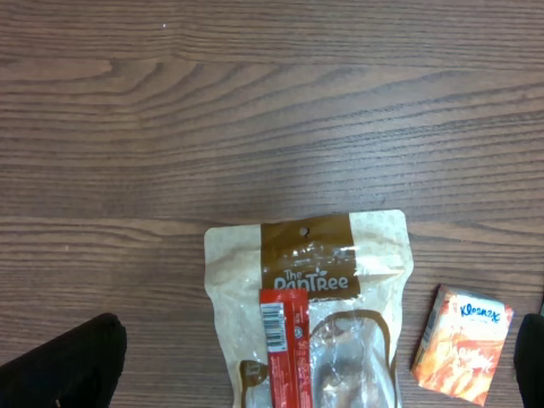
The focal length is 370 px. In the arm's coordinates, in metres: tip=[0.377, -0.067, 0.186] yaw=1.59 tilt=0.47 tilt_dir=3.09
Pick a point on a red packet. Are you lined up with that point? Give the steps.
Red packet: pixel (283, 304)
Where the gripper would land: (304, 254)
Gap right in the image ≈ -0.014 m
Gap up in the image ≈ -0.033 m
Image right, in the arm's axes = (cos(yaw), sin(yaw)) = (cos(1.59), sin(1.59)) = (-0.019, 1.000)
Image up, in the arm's axes = (-sin(yaw), cos(yaw)) = (-1.000, -0.019)
Move = gap right × image right + gap up × image up = -0.014 × (-0.019, 1.000) + (-0.033) × (-1.000, -0.019) = (0.033, -0.013) m
Goal = tip + move = (0.377, -0.067) + (0.033, -0.013) = (0.410, -0.080) m
Length of the move = √(0.033² + (-0.013)²) = 0.035 m
Lined up (within 0.02 m)? 0.035 ≥ 0.02, so no
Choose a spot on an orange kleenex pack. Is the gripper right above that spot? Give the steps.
Orange kleenex pack: pixel (469, 319)
Where the gripper would land: (304, 254)
Gap right in the image ≈ 0.119 m
Gap up in the image ≈ -0.045 m
Image right, in the arm's axes = (cos(yaw), sin(yaw)) = (cos(1.59), sin(1.59)) = (-0.019, 1.000)
Image up, in the arm's axes = (-sin(yaw), cos(yaw)) = (-1.000, -0.019)
Move = gap right × image right + gap up × image up = 0.119 × (-0.019, 1.000) + (-0.045) × (-1.000, -0.019) = (0.043, 0.120) m
Goal = tip + move = (0.377, -0.067) + (0.043, 0.120) = (0.420, 0.053) m
Length of the move = √(0.043² + 0.120²) = 0.127 m
Lined up (within 0.02 m)? 0.127 ≥ 0.02, so no
